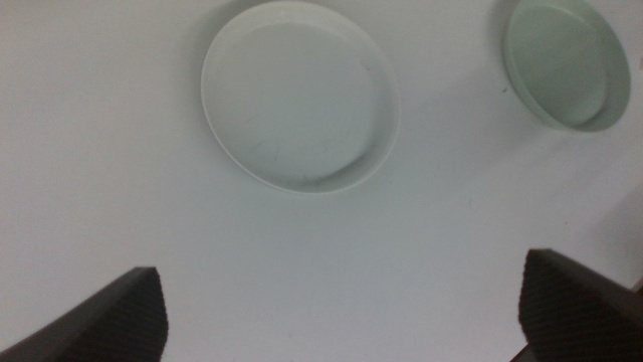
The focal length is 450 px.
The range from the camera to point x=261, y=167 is 40.7 cm.
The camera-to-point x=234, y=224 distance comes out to 38.9 cm.
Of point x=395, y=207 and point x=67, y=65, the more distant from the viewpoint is point x=395, y=207.
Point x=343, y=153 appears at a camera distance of 43.6 cm.
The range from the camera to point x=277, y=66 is 43.6 cm.
